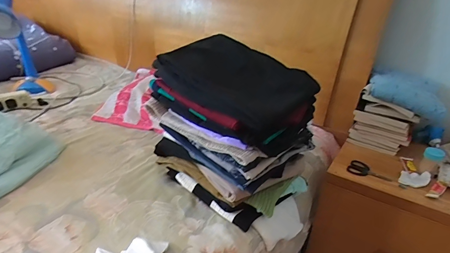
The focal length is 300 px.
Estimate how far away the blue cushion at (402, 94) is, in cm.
85.7
